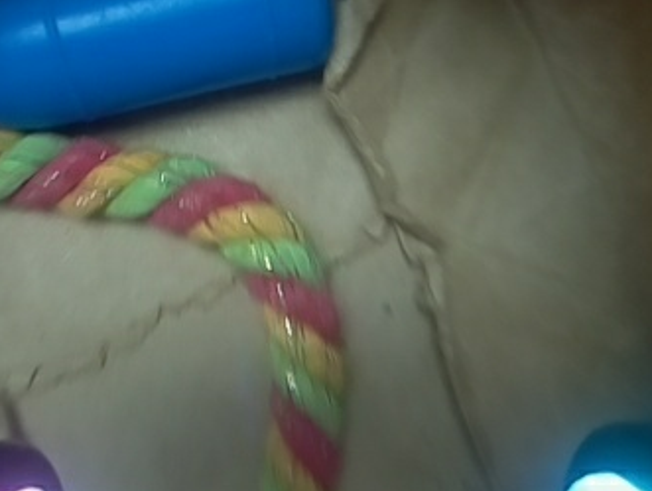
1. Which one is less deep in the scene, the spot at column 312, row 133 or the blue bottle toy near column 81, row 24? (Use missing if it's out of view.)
The blue bottle toy near column 81, row 24
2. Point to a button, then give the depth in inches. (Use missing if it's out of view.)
missing
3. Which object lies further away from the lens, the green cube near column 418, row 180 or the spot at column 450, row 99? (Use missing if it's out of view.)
missing
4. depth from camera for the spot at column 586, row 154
Roughly 7 inches
